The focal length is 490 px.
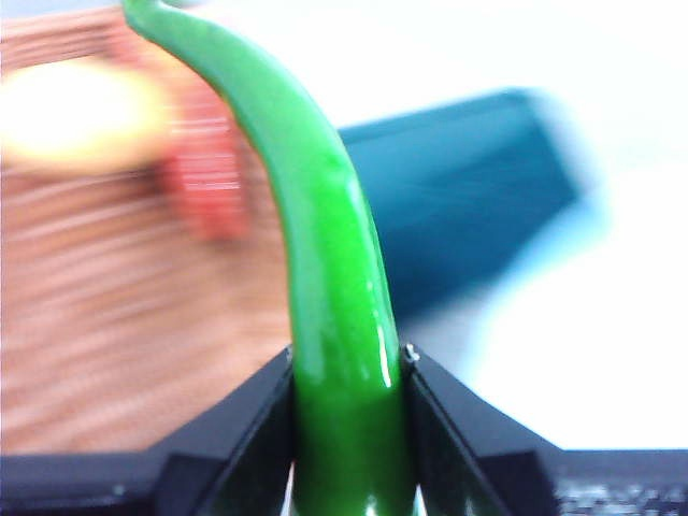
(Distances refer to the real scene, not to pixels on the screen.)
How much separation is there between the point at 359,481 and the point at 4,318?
0.267 m

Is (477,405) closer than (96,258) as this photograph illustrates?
Yes

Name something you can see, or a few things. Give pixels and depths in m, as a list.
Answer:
- green pepper (328, 281): 0.109 m

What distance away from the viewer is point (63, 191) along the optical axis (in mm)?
312

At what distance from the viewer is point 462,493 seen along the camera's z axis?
3.50 inches

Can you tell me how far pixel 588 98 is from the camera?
48.5 centimetres

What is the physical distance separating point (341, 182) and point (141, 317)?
0.227 m

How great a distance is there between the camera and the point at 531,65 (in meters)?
0.477

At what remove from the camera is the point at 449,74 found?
444 mm

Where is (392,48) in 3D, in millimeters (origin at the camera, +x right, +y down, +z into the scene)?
(36, -187, 436)

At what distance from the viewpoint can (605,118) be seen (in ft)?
1.584

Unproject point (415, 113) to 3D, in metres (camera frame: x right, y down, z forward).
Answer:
(0.054, -0.125, 0.419)

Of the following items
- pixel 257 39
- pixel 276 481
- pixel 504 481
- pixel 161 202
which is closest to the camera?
pixel 504 481

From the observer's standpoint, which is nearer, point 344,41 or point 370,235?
point 370,235

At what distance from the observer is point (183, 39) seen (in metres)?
0.153

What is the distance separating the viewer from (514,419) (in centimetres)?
8.8

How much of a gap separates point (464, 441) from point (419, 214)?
1.021 ft

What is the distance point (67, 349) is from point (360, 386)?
245 millimetres
